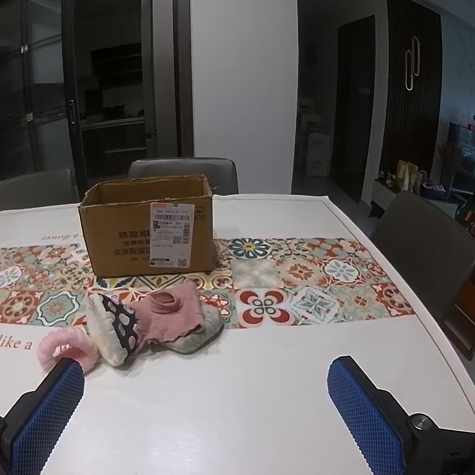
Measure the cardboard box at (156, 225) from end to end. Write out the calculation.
True size ≈ 22.9 cm
Opposite edges: (83, 229), (212, 222)
Size in the image = √((212 - 83)² + (229 - 222)²) = 129 px
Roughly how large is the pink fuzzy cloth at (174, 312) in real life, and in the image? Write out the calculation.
True size ≈ 9.7 cm
Opposite edges: (136, 324), (200, 304)
Size in the image = √((200 - 136)² + (324 - 304)²) = 67 px
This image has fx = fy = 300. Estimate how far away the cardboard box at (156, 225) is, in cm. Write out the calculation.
Depth = focal length · true size / size in the image = 300 · 22.9 / 129 = 53.3 cm
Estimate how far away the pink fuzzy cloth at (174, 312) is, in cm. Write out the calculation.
Depth = focal length · true size / size in the image = 300 · 9.7 / 67 = 43.4 cm
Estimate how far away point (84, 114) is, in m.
3.40
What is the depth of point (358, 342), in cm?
40.6
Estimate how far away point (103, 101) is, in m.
3.33
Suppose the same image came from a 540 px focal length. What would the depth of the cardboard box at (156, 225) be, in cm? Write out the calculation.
Depth = focal length · true size / size in the image = 540 · 22.9 / 129 = 95.9 cm
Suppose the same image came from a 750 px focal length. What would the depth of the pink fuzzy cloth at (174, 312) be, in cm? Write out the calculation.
Depth = focal length · true size / size in the image = 750 · 9.7 / 67 = 108.6 cm
